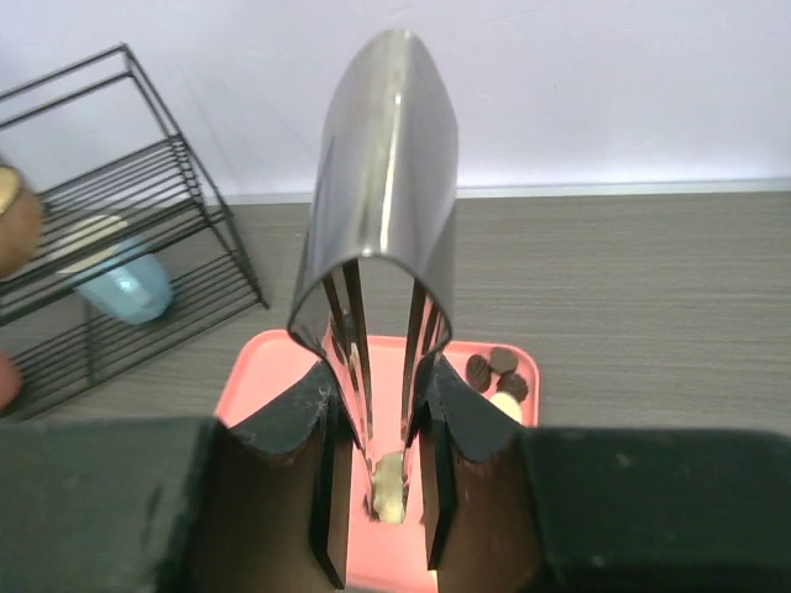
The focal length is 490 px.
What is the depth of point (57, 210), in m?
0.781
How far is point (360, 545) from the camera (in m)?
0.388
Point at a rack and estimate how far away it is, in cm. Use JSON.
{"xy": [152, 185], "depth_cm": 70.2}
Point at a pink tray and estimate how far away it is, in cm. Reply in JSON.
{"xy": [386, 559], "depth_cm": 37.8}
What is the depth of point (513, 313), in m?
0.495
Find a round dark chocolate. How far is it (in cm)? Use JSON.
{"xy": [512, 383], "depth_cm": 43.1}
